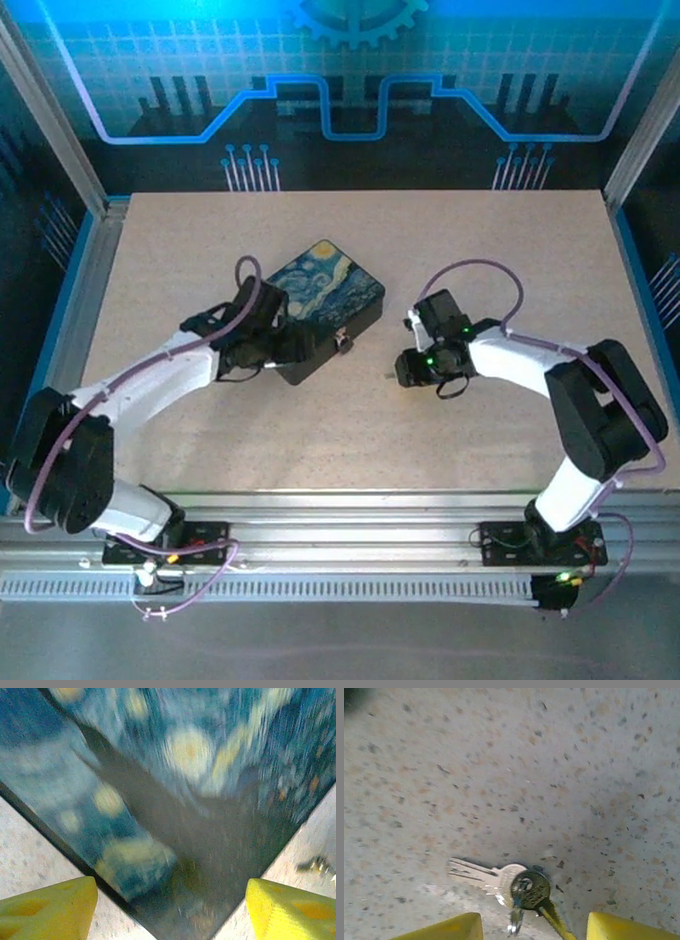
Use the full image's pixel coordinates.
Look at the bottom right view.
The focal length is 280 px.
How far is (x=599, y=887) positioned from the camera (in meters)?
0.10

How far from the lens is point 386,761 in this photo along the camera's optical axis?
0.442 feet

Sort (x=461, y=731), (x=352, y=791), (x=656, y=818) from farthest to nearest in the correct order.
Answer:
(x=352, y=791) > (x=461, y=731) > (x=656, y=818)

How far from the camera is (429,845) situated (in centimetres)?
12.9

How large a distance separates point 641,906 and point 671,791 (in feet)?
0.15

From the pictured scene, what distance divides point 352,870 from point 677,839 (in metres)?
0.15

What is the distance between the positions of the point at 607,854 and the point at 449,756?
0.08 m

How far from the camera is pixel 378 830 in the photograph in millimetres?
138

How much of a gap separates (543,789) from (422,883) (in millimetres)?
72

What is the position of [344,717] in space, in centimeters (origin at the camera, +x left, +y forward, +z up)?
(8.2, 14.1, 4.8)

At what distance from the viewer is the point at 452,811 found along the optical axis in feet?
0.41

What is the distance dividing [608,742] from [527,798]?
0.125 ft

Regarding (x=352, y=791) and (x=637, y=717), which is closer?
(x=637, y=717)

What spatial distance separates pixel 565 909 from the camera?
0.11 meters

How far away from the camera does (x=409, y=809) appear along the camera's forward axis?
132 millimetres

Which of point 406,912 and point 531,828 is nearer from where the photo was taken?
point 531,828

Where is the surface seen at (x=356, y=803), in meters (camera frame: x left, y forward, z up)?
(0.077, 0.142, 0.005)

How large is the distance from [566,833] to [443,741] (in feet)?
0.22

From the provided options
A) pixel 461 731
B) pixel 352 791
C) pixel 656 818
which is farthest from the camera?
pixel 352 791

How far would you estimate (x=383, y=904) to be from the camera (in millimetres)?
139

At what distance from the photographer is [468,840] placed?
12.3 cm

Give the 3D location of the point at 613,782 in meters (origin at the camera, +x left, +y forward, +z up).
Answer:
(-0.038, 0.102, 0.012)

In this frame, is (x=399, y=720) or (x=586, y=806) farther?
(x=399, y=720)
